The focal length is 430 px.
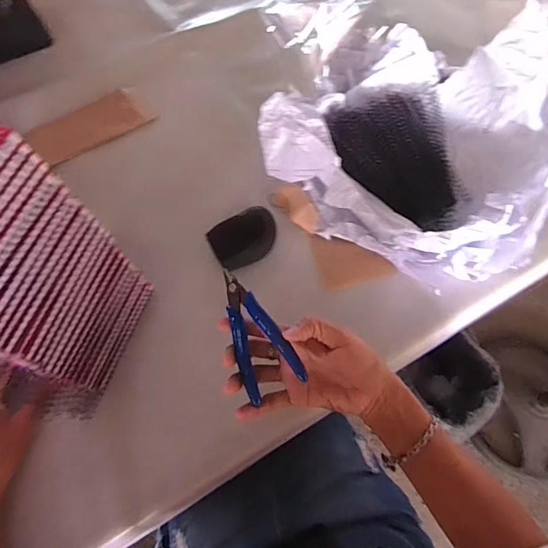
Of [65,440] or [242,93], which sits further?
[242,93]

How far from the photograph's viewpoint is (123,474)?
1.393 ft

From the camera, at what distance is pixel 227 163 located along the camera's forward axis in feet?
1.94

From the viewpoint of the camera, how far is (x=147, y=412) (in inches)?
17.86

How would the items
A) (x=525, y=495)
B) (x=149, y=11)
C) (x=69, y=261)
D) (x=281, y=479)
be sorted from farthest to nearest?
(x=525, y=495), (x=149, y=11), (x=281, y=479), (x=69, y=261)

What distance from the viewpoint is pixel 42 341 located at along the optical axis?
357mm

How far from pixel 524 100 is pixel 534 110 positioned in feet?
0.06

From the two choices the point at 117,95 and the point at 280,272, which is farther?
the point at 117,95

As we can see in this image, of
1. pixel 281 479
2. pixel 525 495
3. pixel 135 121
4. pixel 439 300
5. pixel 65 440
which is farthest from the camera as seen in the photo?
pixel 525 495

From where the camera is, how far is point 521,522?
356 mm

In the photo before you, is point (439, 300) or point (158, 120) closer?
point (439, 300)

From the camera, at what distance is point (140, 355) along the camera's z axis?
18.97 inches

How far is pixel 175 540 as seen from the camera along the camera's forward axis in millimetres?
552

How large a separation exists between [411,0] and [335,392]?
2.253 ft

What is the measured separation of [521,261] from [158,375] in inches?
17.53

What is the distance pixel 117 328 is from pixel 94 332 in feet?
0.14

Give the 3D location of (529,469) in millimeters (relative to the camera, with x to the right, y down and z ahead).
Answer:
(628, 481, 1049)

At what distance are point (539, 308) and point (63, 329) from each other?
4.087 ft

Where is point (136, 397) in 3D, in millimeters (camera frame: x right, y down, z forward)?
(-148, 133, 460)

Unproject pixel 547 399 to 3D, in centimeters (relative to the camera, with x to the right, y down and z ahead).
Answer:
(70.6, 32.4, 110.0)

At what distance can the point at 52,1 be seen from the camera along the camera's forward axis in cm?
75.4

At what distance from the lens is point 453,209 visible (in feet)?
1.66

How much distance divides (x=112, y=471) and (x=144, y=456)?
32 mm
